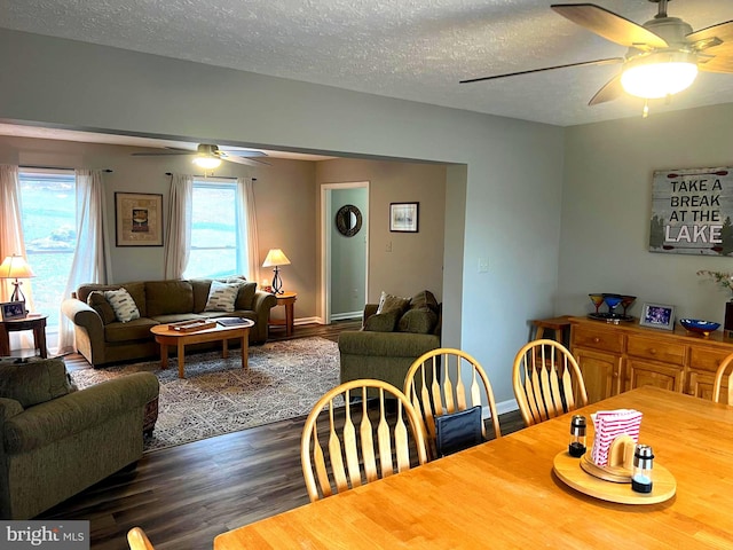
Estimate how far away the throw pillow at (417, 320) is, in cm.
457.8
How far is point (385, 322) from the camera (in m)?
4.64
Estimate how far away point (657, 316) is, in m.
4.02
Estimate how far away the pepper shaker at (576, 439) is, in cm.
185.0
